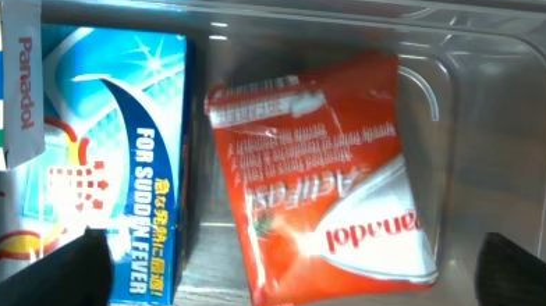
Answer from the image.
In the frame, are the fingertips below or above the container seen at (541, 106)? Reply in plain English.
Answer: The fingertips appear below the container seen at (541, 106) in the frame.
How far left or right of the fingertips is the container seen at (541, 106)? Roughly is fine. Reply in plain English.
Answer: I'd say 11 cm to the right.
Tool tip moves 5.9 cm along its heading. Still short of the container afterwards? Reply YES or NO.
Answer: YES
